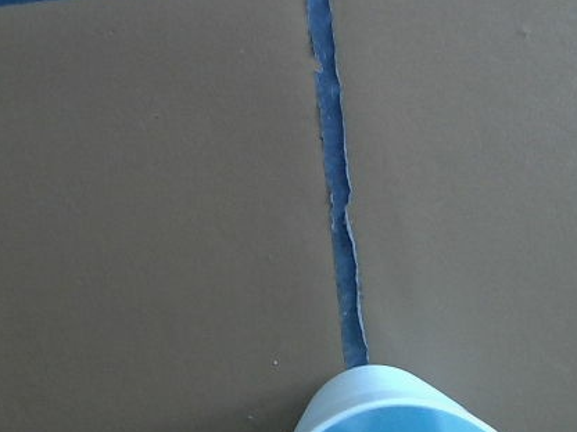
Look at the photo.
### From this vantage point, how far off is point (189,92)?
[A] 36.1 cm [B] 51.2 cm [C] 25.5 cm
[C]

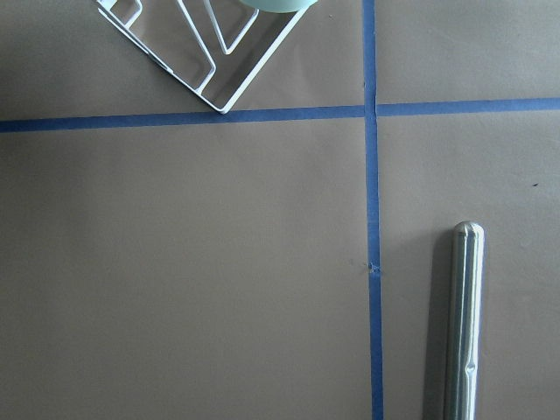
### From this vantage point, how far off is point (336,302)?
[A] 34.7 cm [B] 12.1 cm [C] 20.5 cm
[A]

